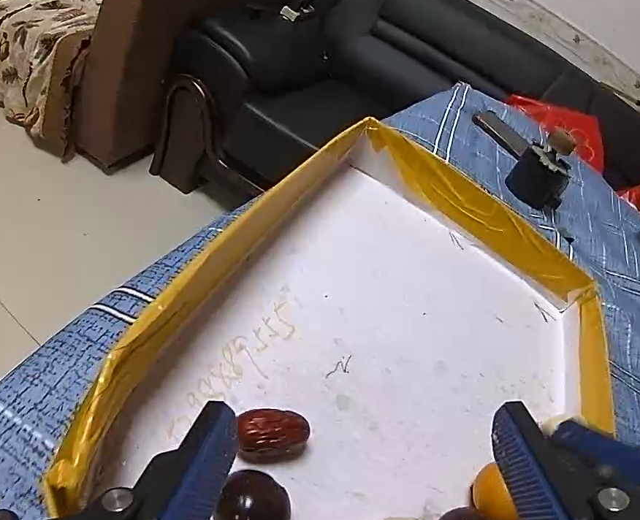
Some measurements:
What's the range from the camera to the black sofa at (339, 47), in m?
Around 1.44 m

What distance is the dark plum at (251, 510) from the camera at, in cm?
Around 13 cm

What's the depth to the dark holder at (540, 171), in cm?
Around 45 cm

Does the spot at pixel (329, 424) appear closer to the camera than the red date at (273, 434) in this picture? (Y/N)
N

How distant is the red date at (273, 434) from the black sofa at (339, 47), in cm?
Around 151 cm

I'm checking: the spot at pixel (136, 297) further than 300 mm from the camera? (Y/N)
N

